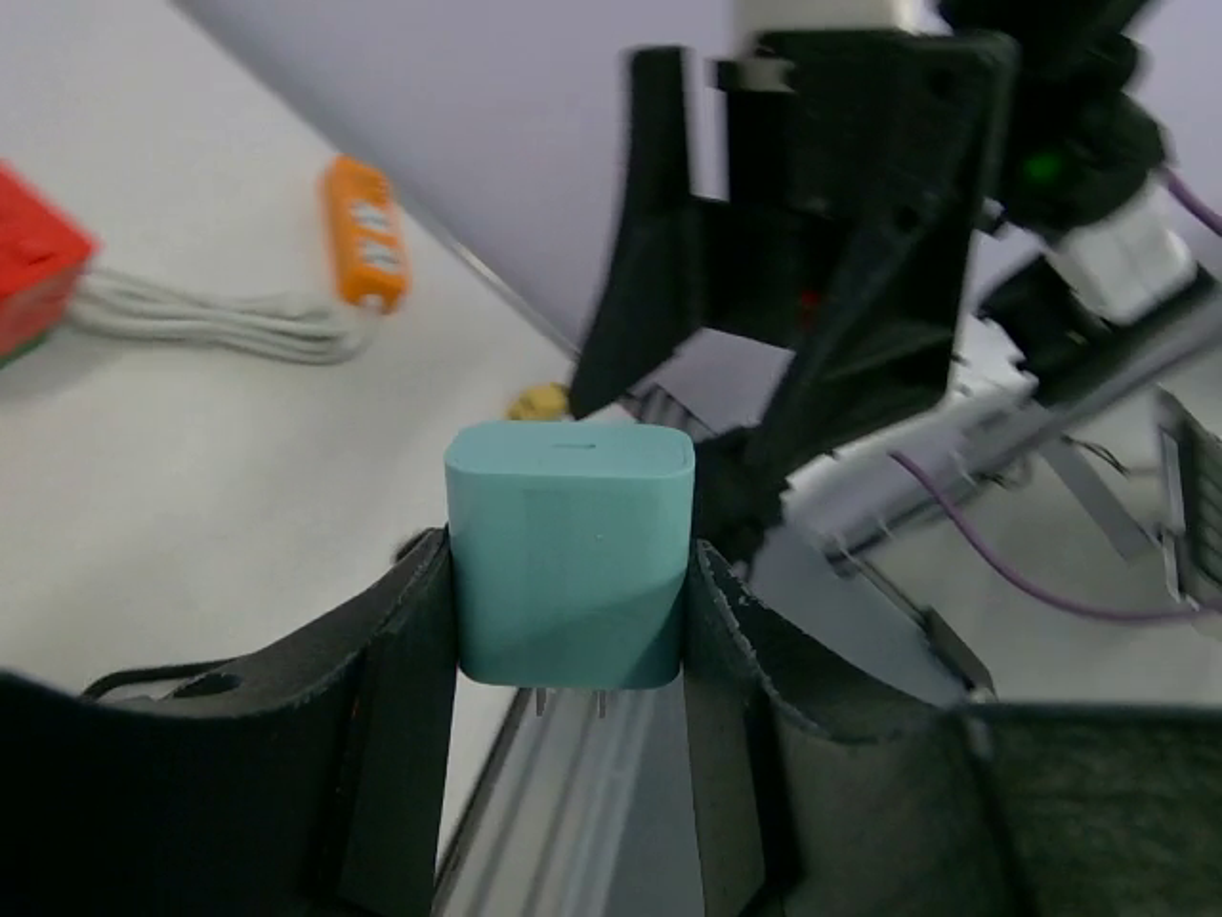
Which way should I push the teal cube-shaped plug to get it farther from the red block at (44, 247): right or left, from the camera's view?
Right
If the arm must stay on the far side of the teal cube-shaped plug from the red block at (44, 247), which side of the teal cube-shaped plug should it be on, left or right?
Right
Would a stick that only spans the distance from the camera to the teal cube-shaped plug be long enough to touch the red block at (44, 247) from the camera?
No
